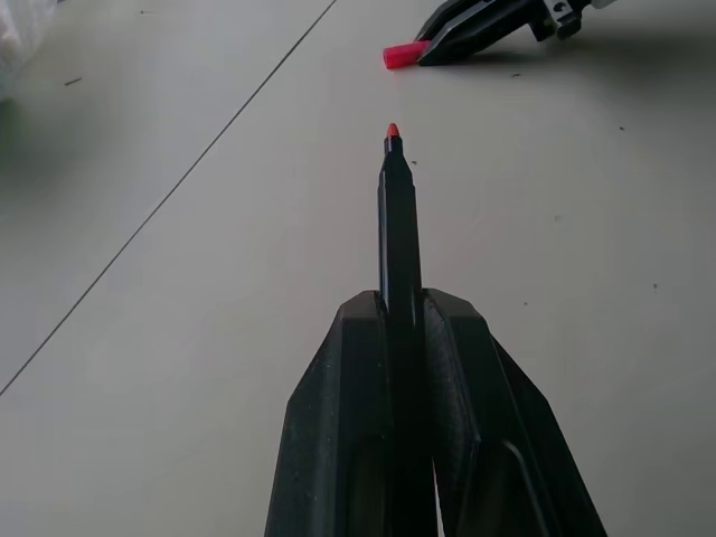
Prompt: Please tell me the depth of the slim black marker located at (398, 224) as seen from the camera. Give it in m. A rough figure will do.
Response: 0.10 m.

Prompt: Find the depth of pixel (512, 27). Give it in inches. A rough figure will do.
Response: 10 in.

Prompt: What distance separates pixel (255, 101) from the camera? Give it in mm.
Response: 277 mm.

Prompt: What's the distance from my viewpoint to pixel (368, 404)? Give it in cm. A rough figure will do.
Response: 6 cm.

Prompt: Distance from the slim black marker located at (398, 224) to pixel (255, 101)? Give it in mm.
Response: 215 mm.

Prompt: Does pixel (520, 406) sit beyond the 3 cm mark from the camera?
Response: Yes.

